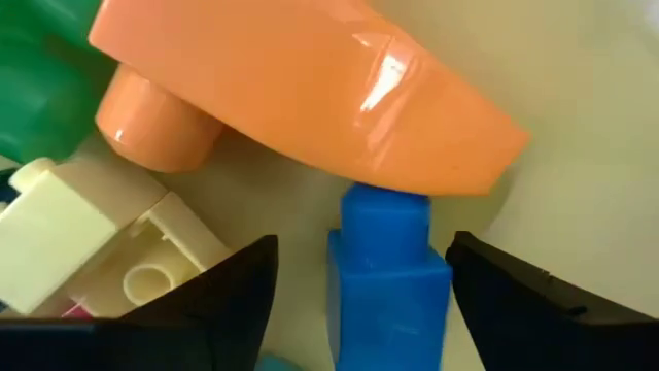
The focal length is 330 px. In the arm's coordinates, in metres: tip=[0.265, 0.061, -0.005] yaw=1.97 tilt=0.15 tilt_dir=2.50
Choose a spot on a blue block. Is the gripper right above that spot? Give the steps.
Blue block: pixel (390, 278)
Going straight down, the gripper lands at: (363, 246)
Offset right in the picture: about 0.002 m
Offset up in the picture: about 0.002 m
Picture right, in the arm's axes = (cos(yaw), sin(yaw)) = (cos(1.97), sin(1.97)) = (-0.389, 0.921)
Picture up, in the arm's axes = (-sin(yaw), cos(yaw)) = (-0.921, -0.389)
Move = offset right * picture right + offset up * picture up = 0.002 * (-0.389, 0.921) + 0.002 * (-0.921, -0.389) = (-0.003, 0.001) m
Goal = tip + move = (0.265, 0.061) + (-0.003, 0.001) = (0.262, 0.062) m
Distance to move = sqrt((-0.003)^2 + 0.001^2) = 0.003 m
Lined up (within 0.02 m)? 0.003 < 0.02, so yes
